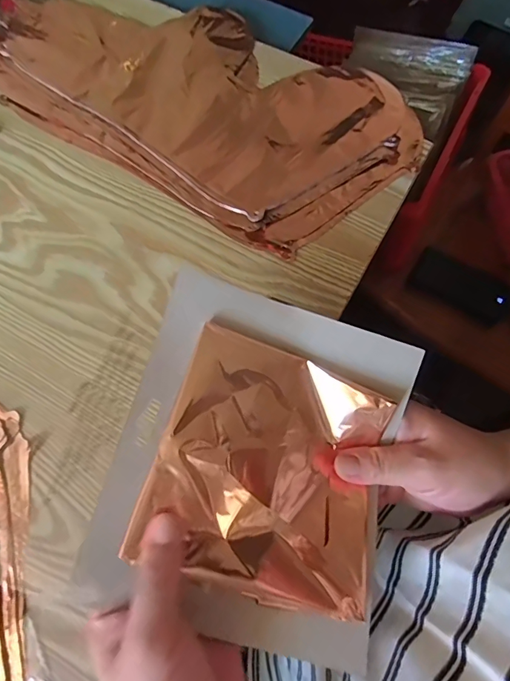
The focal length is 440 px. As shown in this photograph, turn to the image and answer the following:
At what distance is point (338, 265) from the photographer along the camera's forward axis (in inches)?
15.04

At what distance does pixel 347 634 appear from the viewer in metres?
0.246

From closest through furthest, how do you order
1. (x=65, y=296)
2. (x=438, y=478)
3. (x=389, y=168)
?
(x=438, y=478) → (x=65, y=296) → (x=389, y=168)

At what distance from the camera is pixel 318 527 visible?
25.9cm

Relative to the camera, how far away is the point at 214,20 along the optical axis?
1.555ft

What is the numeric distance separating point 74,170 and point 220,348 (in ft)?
0.907

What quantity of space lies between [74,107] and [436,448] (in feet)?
1.506

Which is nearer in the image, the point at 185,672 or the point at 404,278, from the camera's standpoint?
the point at 185,672

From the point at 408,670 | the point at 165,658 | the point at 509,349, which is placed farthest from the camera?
the point at 509,349

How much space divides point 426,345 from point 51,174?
60.4cm

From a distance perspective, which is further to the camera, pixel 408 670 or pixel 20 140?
pixel 20 140

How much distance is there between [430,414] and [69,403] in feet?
0.880

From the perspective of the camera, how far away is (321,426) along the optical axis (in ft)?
0.911

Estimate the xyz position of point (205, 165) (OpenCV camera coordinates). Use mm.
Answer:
(-48, -169, 413)

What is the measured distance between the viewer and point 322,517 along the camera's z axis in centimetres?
26.3

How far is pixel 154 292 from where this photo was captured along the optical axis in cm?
37.5

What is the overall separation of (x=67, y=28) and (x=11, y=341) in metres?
0.363

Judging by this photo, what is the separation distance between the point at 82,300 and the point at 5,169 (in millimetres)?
172

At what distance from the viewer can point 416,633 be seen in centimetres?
24.3

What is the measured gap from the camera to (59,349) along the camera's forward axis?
359 mm

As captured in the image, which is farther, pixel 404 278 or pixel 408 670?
pixel 404 278

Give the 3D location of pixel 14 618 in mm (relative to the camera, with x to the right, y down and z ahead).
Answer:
(-161, 186, 295)

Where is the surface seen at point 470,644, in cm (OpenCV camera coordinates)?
(10.3, 14.5, 21.5)
